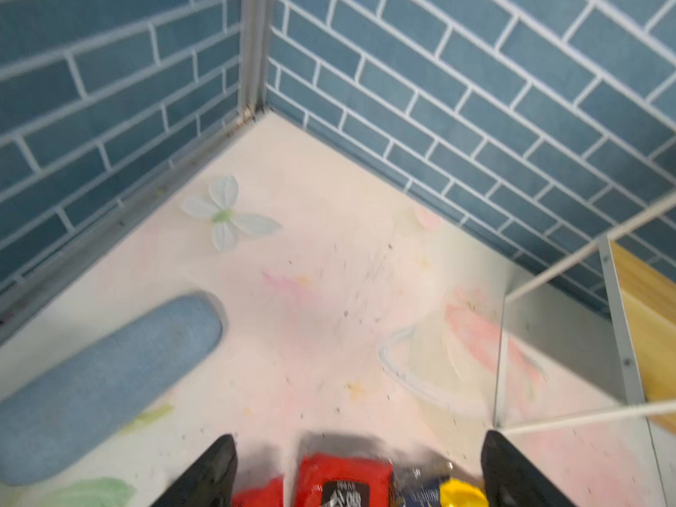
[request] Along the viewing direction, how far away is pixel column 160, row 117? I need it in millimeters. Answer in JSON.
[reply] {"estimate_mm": 397}
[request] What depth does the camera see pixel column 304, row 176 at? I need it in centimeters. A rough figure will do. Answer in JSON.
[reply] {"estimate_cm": 47}
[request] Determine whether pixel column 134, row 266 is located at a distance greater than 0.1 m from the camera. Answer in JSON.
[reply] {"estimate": true}
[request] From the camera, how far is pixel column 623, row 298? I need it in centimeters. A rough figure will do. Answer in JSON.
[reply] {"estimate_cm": 28}
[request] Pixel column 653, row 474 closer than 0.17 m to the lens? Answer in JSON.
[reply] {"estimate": false}
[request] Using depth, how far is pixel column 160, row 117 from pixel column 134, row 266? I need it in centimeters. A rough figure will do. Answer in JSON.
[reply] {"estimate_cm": 19}
